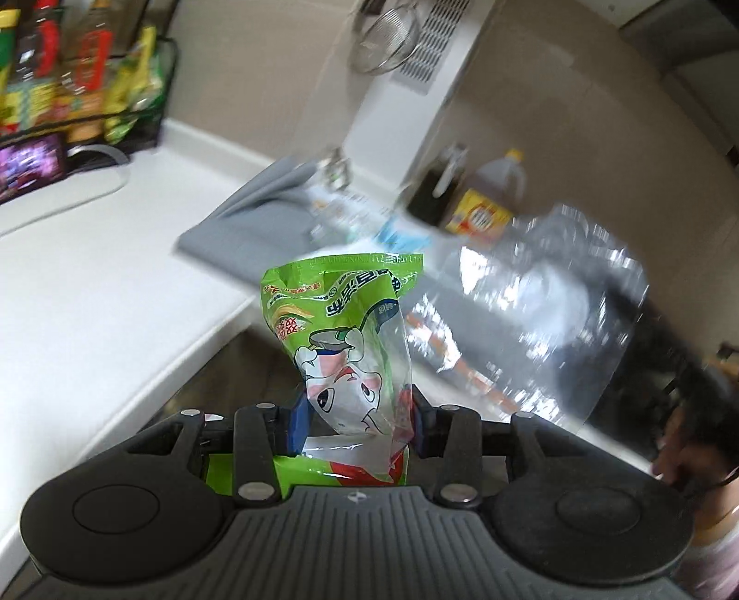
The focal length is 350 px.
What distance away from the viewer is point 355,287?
14.5cm

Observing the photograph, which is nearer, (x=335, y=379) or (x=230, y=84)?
(x=335, y=379)

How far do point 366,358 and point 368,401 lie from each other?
0.02 metres

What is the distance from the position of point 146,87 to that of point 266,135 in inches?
9.42

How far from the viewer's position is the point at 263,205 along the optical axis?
1.377 ft

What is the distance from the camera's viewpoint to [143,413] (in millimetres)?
177

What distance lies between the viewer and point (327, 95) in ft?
1.59

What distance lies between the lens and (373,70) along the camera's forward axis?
1.644 ft

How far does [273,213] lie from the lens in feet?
1.33

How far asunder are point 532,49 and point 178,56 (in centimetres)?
78.8

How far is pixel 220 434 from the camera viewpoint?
0.09 m

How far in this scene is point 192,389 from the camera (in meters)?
0.25

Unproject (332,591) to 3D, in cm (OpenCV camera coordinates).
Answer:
(-0.4, 4.0, 3.7)

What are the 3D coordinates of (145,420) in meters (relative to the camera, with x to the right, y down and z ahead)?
(-0.131, 0.069, 0.178)

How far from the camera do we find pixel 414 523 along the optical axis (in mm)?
53

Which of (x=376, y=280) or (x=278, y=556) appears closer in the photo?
(x=278, y=556)

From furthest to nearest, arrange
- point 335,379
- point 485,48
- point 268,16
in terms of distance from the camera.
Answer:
point 485,48 → point 268,16 → point 335,379

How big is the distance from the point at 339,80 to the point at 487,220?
447 mm

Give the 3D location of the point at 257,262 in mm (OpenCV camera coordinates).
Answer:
(-100, -46, 338)

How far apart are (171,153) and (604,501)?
0.65 m

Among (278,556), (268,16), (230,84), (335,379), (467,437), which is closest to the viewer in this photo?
(278,556)

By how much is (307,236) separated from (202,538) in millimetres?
369

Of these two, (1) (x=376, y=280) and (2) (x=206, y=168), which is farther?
(2) (x=206, y=168)
